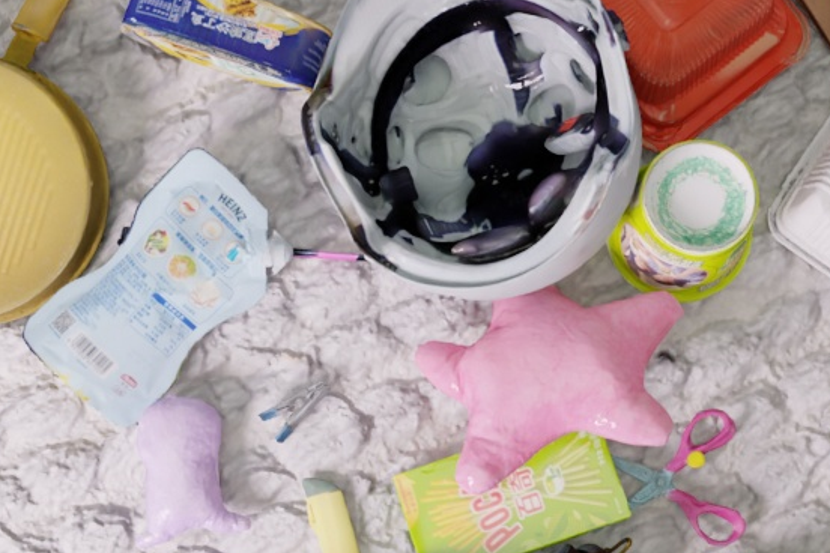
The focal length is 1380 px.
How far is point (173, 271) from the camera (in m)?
0.978
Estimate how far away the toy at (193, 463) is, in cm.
99.5
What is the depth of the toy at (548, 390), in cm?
98.3
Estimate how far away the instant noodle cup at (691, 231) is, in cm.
98.0
